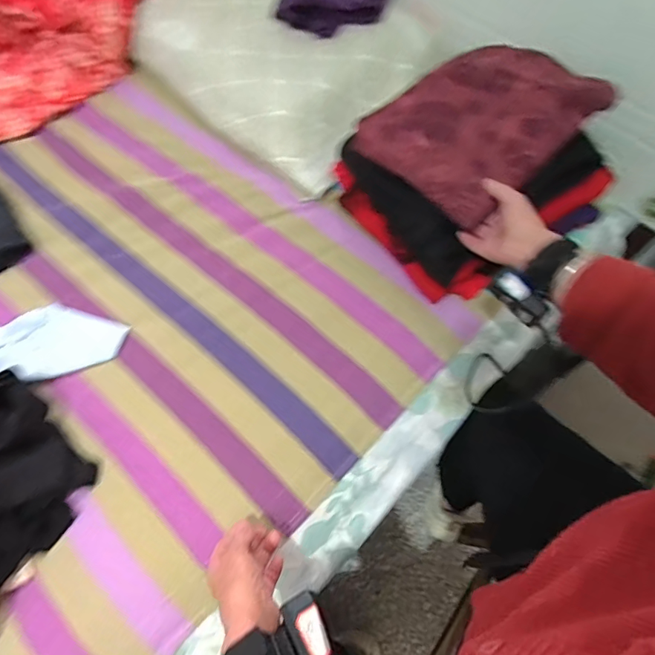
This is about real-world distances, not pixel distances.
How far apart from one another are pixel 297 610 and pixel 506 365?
1.506ft

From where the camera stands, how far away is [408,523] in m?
1.022

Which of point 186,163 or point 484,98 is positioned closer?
point 484,98

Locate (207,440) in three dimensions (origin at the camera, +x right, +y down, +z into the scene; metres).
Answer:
(-0.157, 0.149, 0.581)

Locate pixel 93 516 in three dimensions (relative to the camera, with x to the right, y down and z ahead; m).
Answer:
(-0.284, 0.230, 0.538)

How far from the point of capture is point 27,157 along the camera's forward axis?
82.2cm

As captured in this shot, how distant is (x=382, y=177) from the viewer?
635mm

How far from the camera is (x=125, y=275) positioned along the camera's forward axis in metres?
0.699

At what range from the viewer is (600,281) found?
428mm

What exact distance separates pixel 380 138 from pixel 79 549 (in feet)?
2.120

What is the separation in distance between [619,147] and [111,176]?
873 mm

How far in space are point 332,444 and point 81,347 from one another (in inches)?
15.11

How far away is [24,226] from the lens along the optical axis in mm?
744

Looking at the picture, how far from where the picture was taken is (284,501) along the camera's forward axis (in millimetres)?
547

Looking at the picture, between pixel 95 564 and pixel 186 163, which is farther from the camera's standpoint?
pixel 186 163

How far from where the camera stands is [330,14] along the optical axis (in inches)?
30.57

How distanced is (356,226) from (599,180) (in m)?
0.388

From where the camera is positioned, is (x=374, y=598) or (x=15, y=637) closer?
(x=15, y=637)

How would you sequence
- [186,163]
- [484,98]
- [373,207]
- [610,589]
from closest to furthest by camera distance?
1. [610,589]
2. [484,98]
3. [373,207]
4. [186,163]

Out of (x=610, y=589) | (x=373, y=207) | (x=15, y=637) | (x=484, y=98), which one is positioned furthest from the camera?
(x=373, y=207)

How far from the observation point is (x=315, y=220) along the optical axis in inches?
28.83

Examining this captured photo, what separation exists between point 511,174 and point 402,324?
24.2 centimetres

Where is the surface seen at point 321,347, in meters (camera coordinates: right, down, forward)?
(-0.008, 0.029, 0.631)
